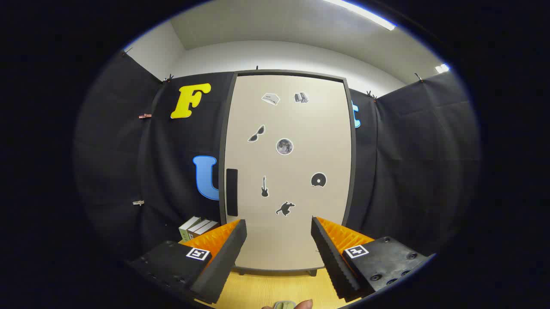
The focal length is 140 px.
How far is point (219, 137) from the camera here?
79.8 centimetres

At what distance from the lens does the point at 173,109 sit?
73.9cm

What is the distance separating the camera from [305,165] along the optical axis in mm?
365

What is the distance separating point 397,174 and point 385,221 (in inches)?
17.00

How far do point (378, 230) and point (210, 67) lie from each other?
6.771 feet

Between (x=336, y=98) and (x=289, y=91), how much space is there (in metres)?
0.147

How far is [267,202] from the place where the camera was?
359mm

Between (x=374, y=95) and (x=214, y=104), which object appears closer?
(x=214, y=104)

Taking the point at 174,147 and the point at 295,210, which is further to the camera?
the point at 174,147

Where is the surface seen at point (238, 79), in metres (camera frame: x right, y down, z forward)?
(-0.127, -0.295, 0.368)

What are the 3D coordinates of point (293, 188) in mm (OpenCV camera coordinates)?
(40, 86, 363)

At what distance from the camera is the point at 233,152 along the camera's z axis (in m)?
0.361

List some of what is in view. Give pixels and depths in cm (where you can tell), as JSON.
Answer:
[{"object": "ceiling light strip", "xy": [365, 15]}, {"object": "tall beige cabinet", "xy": [288, 171], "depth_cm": 36.4}, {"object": "pale wooden table", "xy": [267, 292]}]

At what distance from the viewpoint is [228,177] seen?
35.6 cm

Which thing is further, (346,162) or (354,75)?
(354,75)

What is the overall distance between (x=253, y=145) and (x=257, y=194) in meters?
0.148

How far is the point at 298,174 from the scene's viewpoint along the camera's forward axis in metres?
0.364

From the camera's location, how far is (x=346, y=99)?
372 mm
